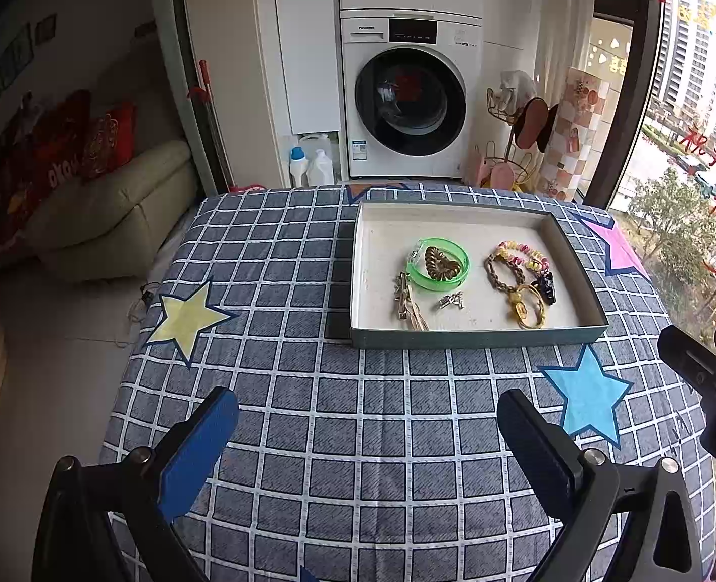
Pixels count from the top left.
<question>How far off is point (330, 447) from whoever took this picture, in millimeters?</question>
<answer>242 millimeters.</answer>
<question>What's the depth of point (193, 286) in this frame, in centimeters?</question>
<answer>37.3 centimeters.</answer>
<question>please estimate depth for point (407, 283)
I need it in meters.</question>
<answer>0.345 meters.</answer>
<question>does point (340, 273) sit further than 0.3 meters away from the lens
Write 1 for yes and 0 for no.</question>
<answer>1</answer>
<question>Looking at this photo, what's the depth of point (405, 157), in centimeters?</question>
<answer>140.5 centimeters.</answer>
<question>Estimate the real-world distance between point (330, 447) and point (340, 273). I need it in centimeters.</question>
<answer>20.3 centimeters.</answer>
